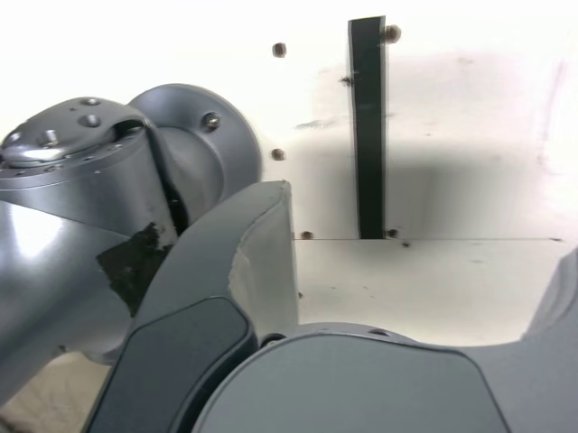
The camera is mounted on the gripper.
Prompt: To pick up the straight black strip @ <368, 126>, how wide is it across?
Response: 1.9 centimetres.

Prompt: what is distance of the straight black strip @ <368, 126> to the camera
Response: 22.4 centimetres.

